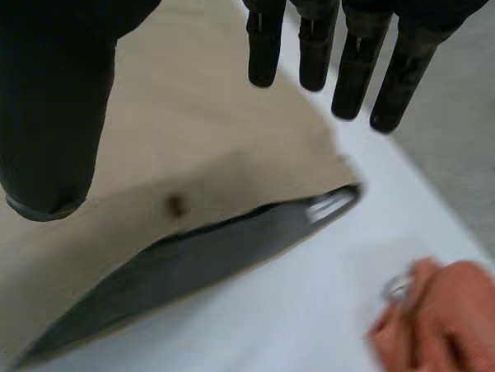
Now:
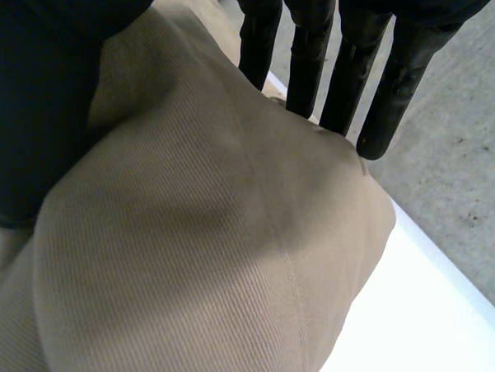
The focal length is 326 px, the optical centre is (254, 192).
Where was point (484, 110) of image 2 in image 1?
out of view
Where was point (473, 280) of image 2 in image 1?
[400, 147]
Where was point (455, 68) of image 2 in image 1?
out of view
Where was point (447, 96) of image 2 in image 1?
out of view
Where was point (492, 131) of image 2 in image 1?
out of view
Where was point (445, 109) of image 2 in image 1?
out of view
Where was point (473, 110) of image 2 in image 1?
out of view
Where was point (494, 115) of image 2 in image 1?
out of view
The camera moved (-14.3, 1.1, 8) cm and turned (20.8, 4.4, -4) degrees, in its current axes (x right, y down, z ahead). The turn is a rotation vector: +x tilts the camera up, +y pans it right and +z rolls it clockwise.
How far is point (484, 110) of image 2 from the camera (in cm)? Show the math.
Same point in image 1: out of view, so can't triangulate
Depth ≈ 54.0 cm
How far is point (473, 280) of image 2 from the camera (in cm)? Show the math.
Same point in image 1: (400, 147)
Lens distortion: small
With the camera's turn undone = (400, 147) rotated by (-20.8, -4.4, 4) degrees = (372, 276)
Shift in x = 372 - 473 = -101 px
Pixels from centre = 372 - 254 = 118 px
Depth = (focal length · move right - pixels from centre · move ahead) / shift = (326 · (-14.3) - 118 · 8) / (-101) = (-4661.8 - 944) / (-101) = -5605.8 / (-101) = 55.5 cm
